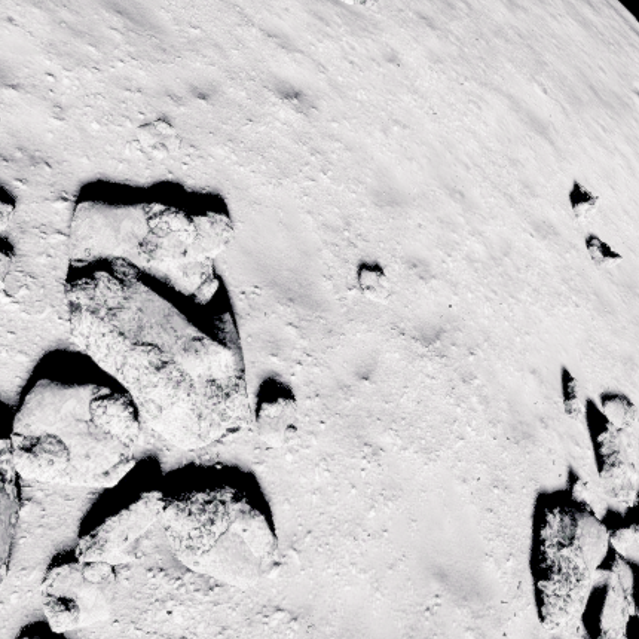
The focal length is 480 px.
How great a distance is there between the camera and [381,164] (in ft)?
24.9

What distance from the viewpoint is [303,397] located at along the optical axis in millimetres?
5468

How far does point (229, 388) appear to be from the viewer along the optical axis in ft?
14.7

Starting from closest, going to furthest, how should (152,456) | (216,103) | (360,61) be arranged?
(152,456), (216,103), (360,61)

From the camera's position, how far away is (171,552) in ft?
13.6

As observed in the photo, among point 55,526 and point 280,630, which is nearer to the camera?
point 55,526

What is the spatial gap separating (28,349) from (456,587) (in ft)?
17.7

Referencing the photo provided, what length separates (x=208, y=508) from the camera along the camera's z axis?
14.2 ft

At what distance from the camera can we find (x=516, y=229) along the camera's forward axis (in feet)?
30.3

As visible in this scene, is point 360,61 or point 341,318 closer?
point 341,318

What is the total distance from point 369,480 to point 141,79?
18.0 ft

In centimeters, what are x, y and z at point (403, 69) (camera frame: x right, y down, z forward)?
(156, -470, 886)

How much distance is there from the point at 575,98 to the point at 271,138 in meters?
10.3

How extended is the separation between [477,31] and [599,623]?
38.2 ft

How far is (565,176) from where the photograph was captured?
11069mm

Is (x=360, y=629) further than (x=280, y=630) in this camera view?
Yes

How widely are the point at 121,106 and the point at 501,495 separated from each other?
7023 mm

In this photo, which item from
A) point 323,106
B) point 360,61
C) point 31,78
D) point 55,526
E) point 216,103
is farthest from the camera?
point 360,61

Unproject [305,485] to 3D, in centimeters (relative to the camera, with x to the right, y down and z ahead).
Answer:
(-16, 177, 513)

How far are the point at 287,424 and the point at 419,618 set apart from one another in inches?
105

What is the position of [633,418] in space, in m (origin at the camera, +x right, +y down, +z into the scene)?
(5.97, 1.87, 9.29)

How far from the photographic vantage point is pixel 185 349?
14.1 feet

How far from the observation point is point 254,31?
7.01 m
